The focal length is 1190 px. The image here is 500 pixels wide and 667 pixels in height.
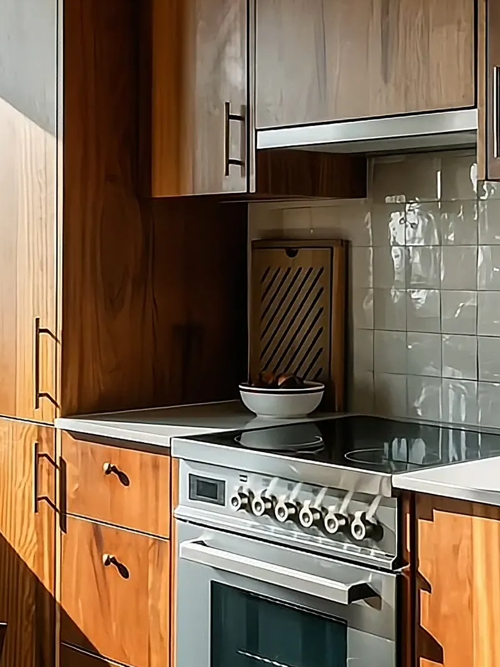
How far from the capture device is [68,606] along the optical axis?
121 inches

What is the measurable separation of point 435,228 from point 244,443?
770 millimetres

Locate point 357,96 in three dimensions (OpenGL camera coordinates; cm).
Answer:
(24, 53, -264)

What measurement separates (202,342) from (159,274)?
10.0 inches

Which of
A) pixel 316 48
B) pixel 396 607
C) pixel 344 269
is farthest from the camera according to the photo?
pixel 344 269

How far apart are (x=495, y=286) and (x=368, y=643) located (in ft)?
3.18

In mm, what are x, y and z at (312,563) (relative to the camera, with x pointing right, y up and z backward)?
(125, -463, -2420)

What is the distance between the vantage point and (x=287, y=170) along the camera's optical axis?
2.99 metres

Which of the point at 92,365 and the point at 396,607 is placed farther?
the point at 92,365

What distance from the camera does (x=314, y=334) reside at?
329cm

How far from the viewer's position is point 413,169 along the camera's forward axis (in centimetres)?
305

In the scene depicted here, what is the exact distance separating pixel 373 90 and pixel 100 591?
1396 millimetres

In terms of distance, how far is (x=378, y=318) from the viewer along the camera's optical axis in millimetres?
3144

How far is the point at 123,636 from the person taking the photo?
9.61 ft

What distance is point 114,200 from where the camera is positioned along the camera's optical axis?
3.13 m

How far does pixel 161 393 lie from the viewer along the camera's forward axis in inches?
129

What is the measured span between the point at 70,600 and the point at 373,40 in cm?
159

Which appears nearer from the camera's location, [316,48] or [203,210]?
[316,48]

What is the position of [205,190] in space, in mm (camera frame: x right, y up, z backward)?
(-114, 365, -3012)

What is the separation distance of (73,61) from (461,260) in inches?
43.9

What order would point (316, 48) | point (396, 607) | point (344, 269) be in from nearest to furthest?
point (396, 607), point (316, 48), point (344, 269)

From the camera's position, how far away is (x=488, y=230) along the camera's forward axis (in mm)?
2884
